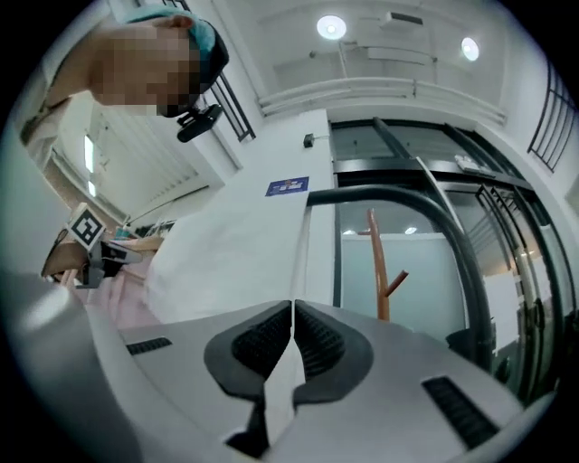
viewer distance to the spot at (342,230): 106 centimeters
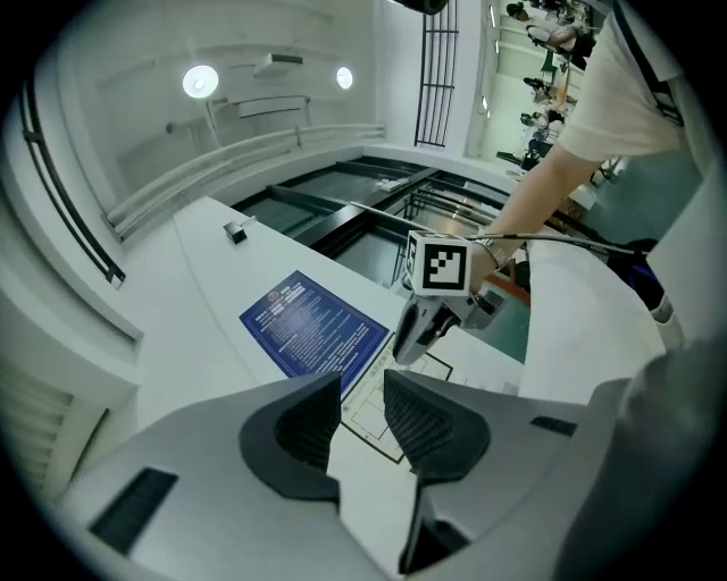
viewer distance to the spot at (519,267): 45 centimeters
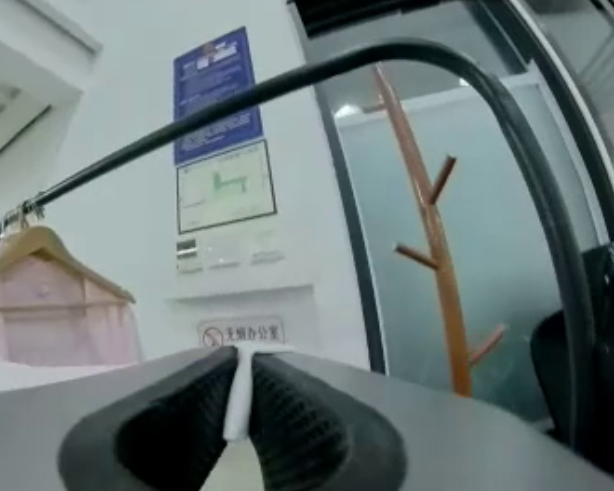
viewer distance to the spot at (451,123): 99 centimeters
